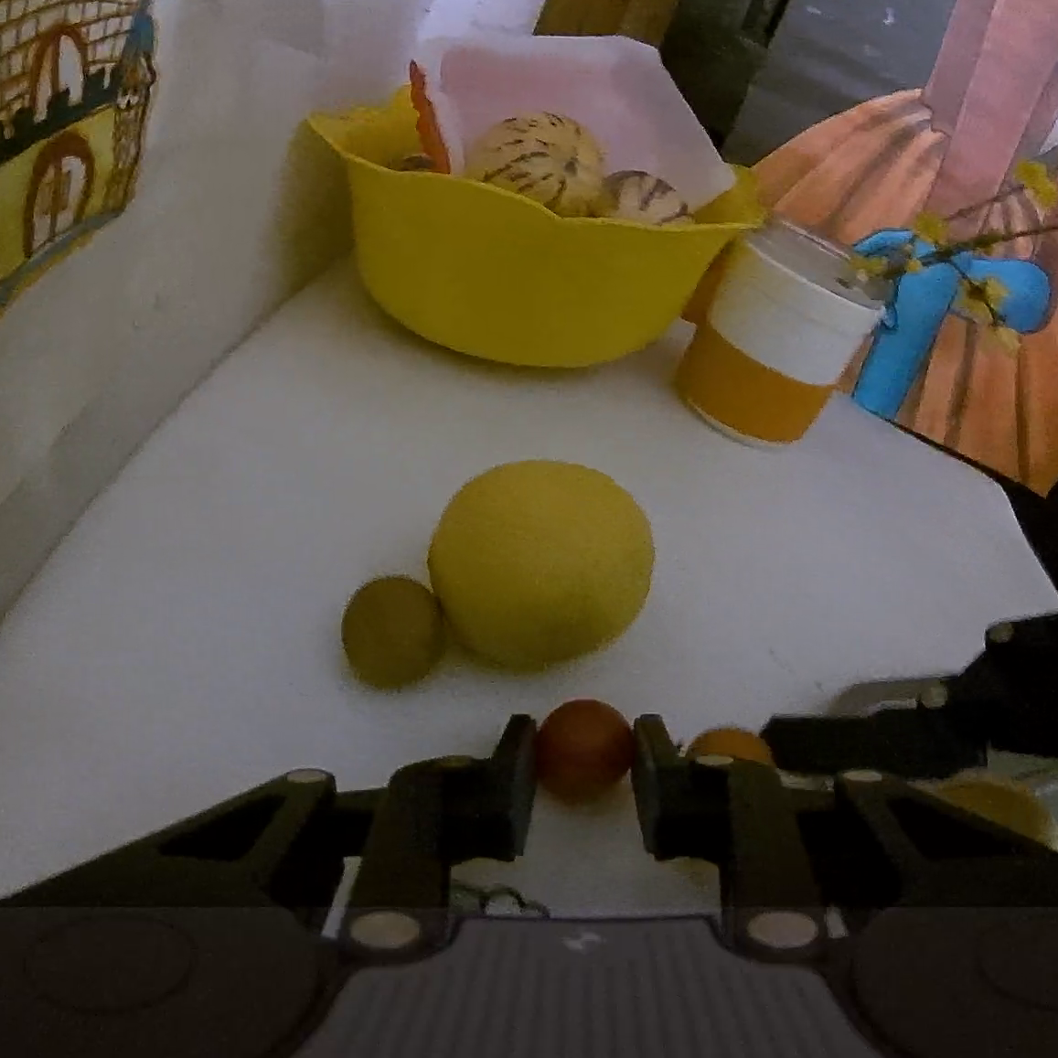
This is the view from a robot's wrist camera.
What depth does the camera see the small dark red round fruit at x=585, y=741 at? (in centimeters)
Roughly 14.8 centimeters from the viewpoint.
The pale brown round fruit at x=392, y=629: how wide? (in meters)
Roughly 0.025 meters.
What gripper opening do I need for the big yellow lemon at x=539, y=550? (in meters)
Best guess: 0.057 meters.
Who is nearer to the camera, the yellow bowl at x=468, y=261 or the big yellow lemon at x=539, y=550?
It's the big yellow lemon.
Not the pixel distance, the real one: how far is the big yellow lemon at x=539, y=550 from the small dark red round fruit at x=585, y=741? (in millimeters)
roughly 45 millimeters
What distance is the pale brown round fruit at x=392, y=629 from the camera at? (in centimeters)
I'd estimate 15.6 centimeters.
